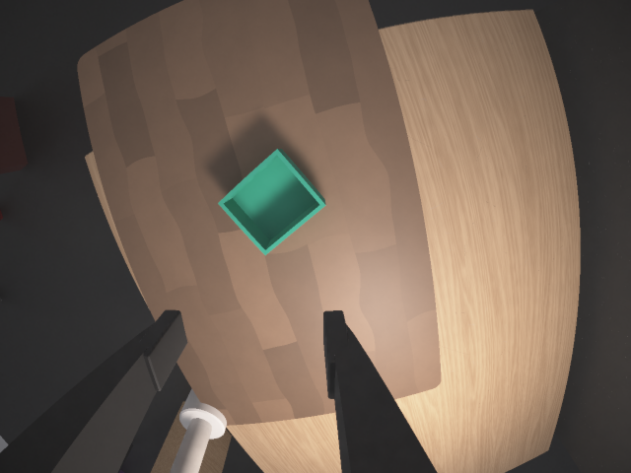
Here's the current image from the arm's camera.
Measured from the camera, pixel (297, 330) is 44 centimeters away.
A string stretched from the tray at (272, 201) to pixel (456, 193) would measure 24 centimeters.
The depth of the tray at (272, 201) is 39 centimeters.
